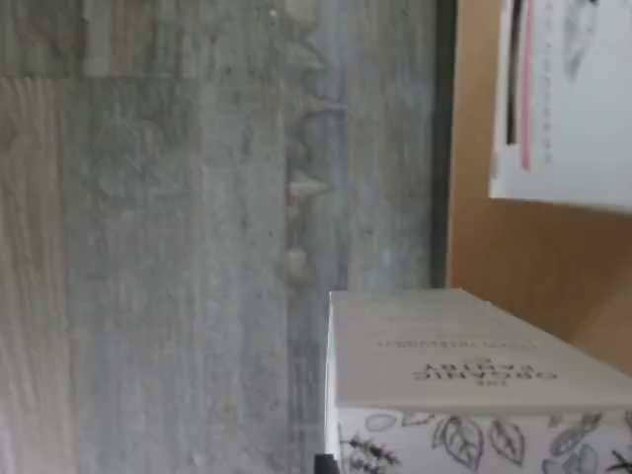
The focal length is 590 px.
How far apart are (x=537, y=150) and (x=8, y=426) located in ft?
1.22

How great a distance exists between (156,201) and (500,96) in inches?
8.62

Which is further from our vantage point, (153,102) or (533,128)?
(153,102)

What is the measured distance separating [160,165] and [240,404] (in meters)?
0.17

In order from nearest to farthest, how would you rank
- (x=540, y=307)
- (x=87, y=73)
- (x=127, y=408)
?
(x=540, y=307)
(x=87, y=73)
(x=127, y=408)

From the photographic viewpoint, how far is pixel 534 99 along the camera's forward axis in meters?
0.24

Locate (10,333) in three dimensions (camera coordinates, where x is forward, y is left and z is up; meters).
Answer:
(0.393, 0.206, -0.056)

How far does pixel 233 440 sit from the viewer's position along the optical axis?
0.40 m

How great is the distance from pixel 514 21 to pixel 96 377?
0.33 metres

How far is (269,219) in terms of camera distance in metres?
0.39

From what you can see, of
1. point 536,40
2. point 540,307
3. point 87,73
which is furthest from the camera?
point 87,73

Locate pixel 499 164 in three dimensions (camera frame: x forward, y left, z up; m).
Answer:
(0.296, -0.086, 0.041)

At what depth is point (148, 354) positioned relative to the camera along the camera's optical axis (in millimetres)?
395

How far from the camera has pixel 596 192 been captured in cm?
18.8

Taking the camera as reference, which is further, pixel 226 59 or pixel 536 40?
pixel 226 59

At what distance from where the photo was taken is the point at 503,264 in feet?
1.05

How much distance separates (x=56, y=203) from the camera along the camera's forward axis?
383 mm

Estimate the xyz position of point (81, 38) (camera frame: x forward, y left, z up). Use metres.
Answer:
(0.372, 0.151, 0.130)

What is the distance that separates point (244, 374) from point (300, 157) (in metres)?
0.15

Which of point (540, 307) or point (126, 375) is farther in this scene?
point (126, 375)

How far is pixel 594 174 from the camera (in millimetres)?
189

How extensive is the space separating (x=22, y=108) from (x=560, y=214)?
328mm

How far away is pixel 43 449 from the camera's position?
402 millimetres
